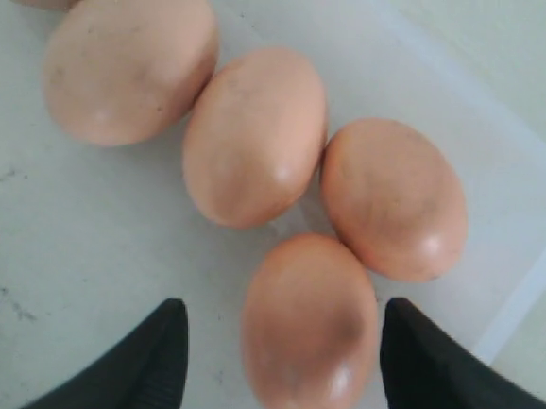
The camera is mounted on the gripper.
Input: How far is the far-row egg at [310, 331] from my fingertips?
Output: roughly 0.3in
